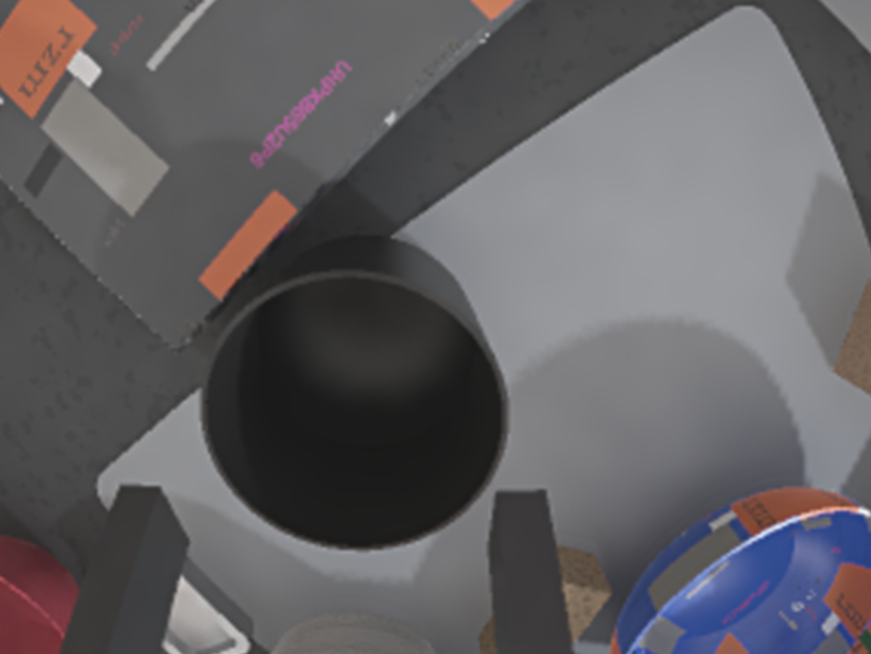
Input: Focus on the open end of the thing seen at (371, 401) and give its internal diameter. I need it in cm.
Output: 8.3
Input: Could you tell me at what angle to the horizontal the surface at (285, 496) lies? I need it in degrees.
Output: 90
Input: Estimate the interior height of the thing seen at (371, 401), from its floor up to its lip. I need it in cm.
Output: 6.4
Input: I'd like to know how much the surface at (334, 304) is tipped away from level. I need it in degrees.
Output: 0
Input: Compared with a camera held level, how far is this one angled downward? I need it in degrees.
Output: 73
